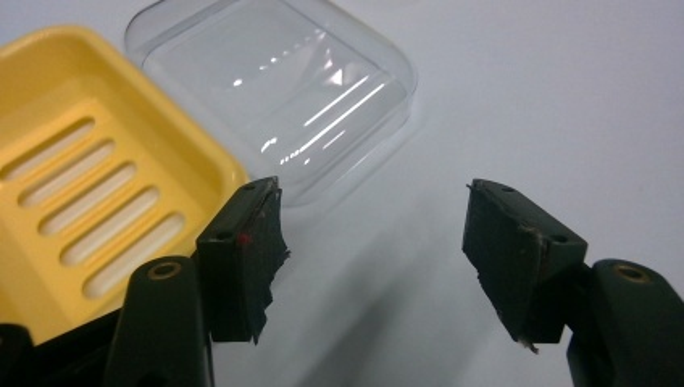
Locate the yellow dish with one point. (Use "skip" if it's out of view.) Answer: column 89, row 176
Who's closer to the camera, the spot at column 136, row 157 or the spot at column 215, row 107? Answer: The spot at column 136, row 157, I think.
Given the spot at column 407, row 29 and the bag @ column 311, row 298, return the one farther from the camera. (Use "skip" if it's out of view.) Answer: skip
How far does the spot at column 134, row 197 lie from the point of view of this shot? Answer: Its depth is about 0.143 m.
